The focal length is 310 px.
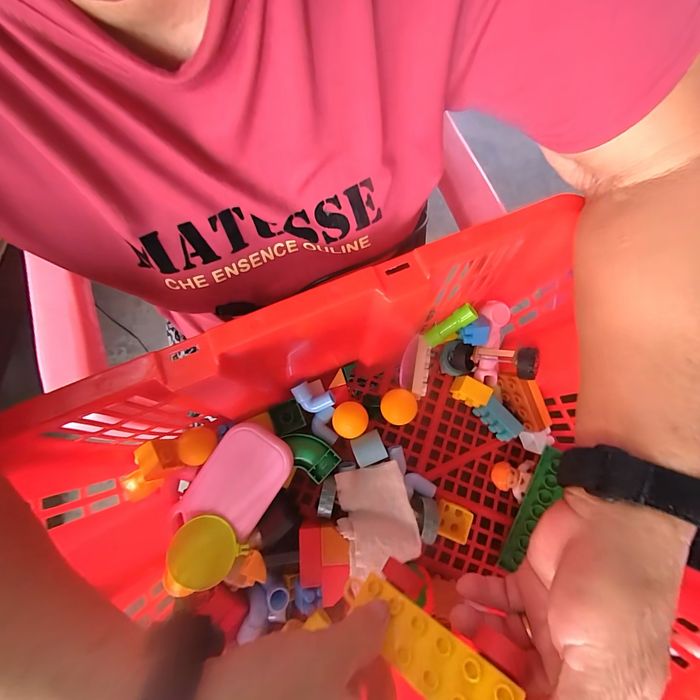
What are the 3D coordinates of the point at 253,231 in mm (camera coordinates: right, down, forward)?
(-73, -89, 235)

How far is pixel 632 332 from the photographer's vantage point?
173 mm

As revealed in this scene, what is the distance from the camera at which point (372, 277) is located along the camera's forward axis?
0.711ft

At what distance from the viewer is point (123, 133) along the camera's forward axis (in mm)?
161

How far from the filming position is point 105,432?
9.23 inches

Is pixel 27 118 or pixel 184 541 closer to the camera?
pixel 27 118

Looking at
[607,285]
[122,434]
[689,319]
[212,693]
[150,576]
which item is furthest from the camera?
[150,576]

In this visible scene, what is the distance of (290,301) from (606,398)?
0.199 meters

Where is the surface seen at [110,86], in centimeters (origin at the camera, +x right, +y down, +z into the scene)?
(-10.8, -12.0, 14.2)

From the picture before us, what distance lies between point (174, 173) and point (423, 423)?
307mm

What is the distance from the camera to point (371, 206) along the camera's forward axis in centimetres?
23.0

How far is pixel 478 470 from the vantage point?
341mm

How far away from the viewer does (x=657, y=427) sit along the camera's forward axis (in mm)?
156

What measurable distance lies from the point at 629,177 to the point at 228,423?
362 mm

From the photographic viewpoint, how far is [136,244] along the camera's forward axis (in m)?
0.198

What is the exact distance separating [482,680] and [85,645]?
0.615ft

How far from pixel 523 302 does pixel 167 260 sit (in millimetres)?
323

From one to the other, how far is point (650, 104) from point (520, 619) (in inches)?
11.67

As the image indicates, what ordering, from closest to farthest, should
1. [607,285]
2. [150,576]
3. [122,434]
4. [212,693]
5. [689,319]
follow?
[212,693] < [689,319] < [607,285] < [122,434] < [150,576]

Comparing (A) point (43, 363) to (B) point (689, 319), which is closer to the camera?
(B) point (689, 319)

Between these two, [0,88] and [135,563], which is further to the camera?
[135,563]

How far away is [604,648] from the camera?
0.132 m

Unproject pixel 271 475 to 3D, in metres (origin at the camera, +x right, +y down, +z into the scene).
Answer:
(-0.074, 0.118, 0.294)
